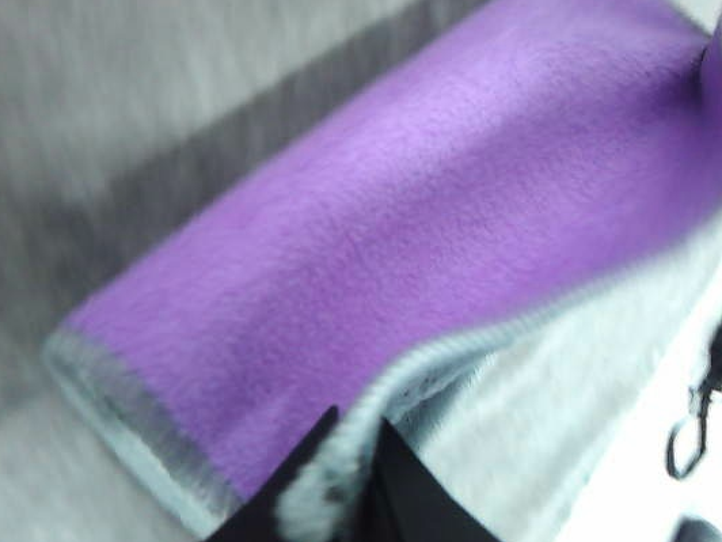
- what is distance of pixel (649, 235) to the camera
1) 44 centimetres 2) 95 centimetres 3) 10 centimetres 4) 21 centimetres
- 4
- Which is at a greater distance from the camera, pixel (506, 30) or pixel (164, 477)?
1) pixel (506, 30) 2) pixel (164, 477)
- 1
- Which one is more distant from the lens: pixel (3, 484) or pixel (629, 93)?
1) pixel (629, 93) 2) pixel (3, 484)
- 1
- For this image, is the camera closer to pixel (234, 212) or not, when compared with pixel (668, 222)?
1) No 2) Yes
- 2
- Between pixel (164, 477) and pixel (506, 30), how far is it?
1) 33 centimetres 2) 66 centimetres 3) 16 centimetres
- 3
- Between pixel (649, 235) and pixel (668, 222), how far is it? A rough figure will do.
- 1 centimetre.
